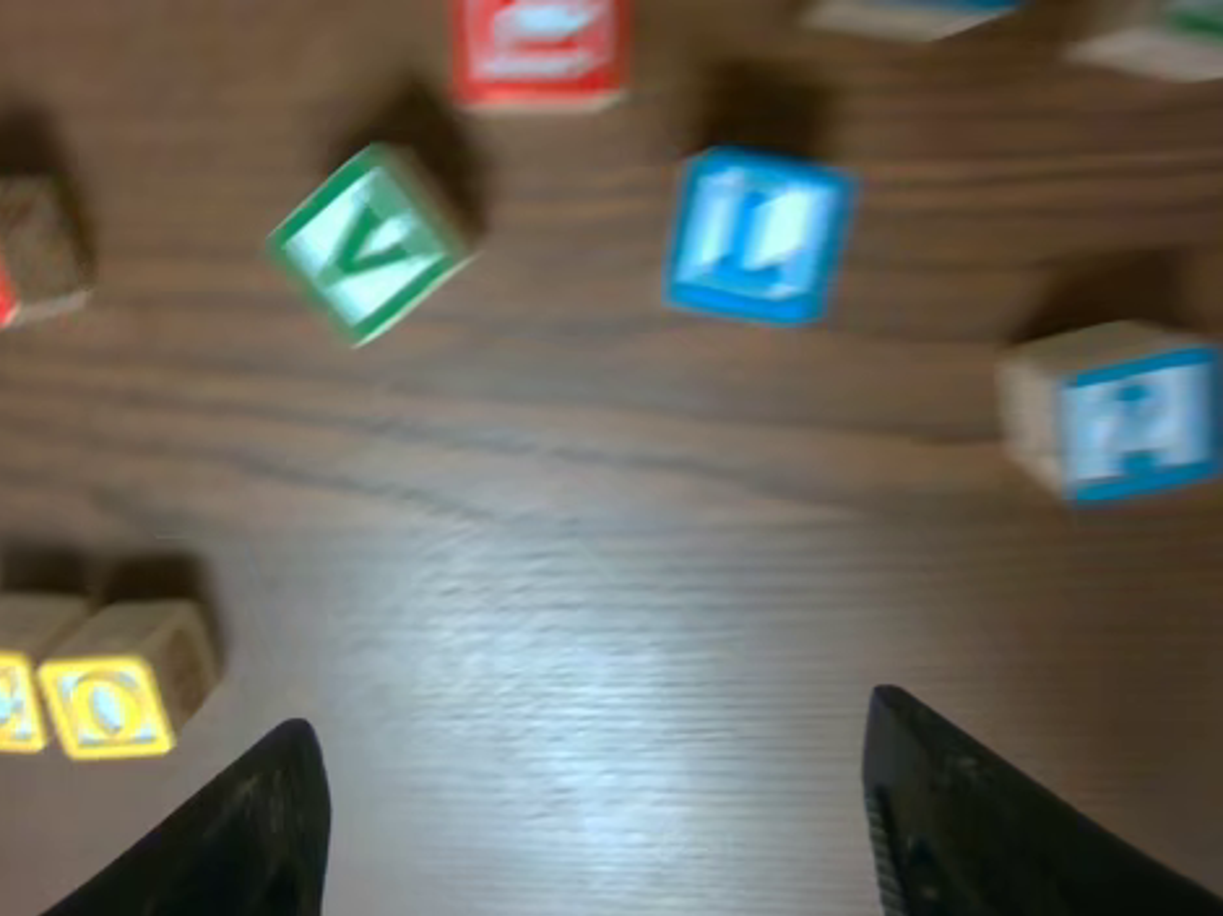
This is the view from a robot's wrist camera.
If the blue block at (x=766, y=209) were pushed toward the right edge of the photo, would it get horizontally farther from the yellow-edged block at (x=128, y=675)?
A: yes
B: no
A: yes
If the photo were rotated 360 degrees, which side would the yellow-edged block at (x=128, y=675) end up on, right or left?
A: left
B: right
A: left
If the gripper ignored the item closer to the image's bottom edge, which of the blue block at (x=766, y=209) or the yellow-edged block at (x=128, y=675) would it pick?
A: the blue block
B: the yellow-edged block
A: the blue block
